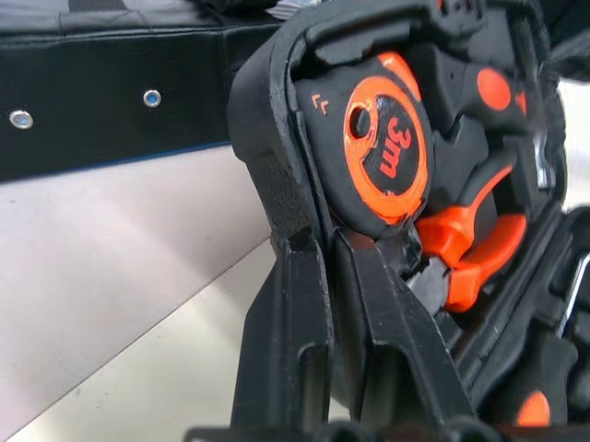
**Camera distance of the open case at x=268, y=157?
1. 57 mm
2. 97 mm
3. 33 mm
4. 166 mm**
2.

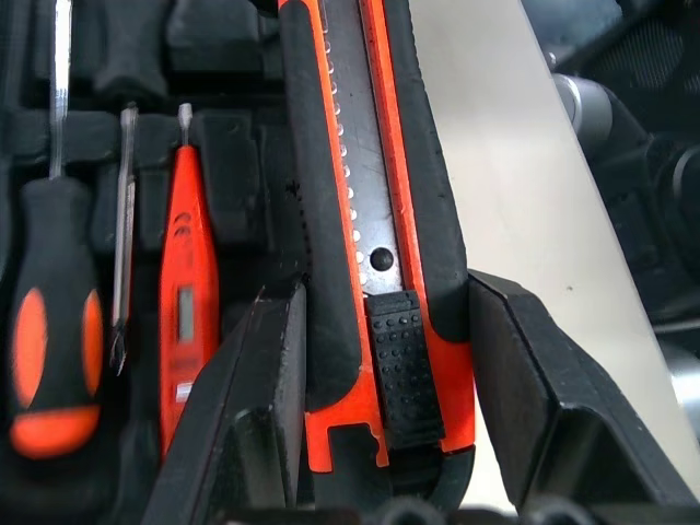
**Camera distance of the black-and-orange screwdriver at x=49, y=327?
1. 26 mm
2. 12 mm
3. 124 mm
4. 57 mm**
3.

